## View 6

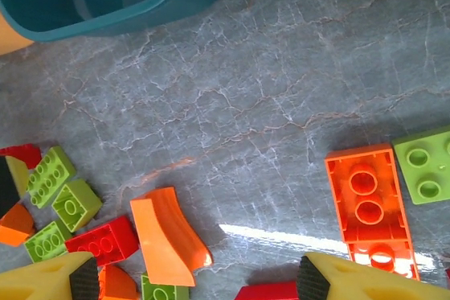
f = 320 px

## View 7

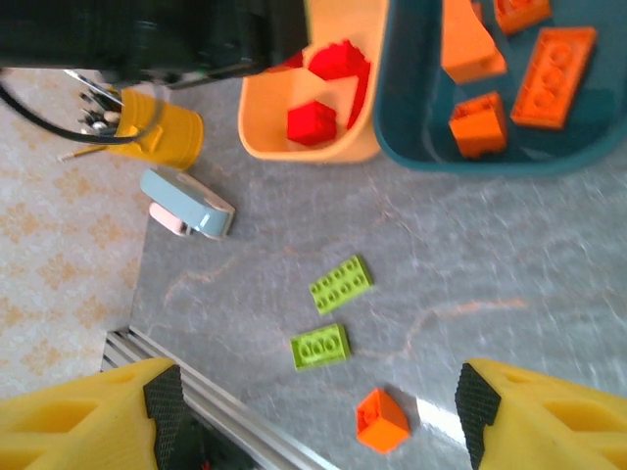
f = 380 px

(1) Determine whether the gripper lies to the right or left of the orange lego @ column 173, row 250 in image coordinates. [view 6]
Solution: Right.
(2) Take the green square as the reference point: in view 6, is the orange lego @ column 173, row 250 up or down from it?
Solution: Down.
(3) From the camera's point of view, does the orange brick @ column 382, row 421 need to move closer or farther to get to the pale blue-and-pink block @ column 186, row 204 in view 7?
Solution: Farther.
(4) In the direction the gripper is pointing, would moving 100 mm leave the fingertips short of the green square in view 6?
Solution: No.
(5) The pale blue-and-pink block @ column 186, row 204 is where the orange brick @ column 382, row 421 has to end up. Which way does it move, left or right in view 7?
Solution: Left.
